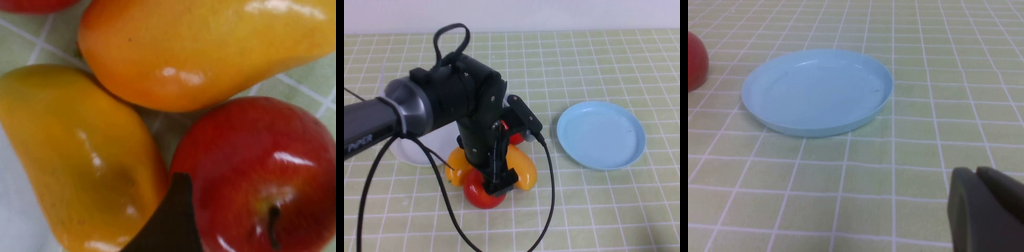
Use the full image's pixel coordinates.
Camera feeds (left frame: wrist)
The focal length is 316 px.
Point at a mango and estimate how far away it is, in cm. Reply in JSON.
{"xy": [79, 157], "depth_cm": 14.5}
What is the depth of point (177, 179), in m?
0.10
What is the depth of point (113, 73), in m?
0.14
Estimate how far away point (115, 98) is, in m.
0.16
